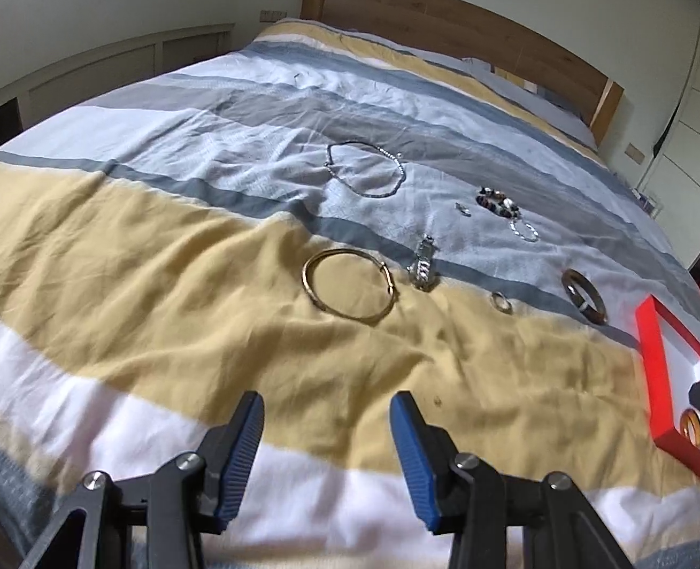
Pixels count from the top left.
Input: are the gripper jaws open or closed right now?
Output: The gripper jaws are open.
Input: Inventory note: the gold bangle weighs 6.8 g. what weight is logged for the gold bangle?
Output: The gold bangle is logged at 6.8 g.
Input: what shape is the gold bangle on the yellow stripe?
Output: Round, like a ring
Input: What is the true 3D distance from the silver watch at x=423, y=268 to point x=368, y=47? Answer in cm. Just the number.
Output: 133.5
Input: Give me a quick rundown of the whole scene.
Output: Several pieces of jewellery are spread out on a bed with a striped yellow, white and grey cover. A red-sided box sits at the right edge, and a wooden headboard is at the far end. Two dark gripper fingers with blue pads are in the foreground.
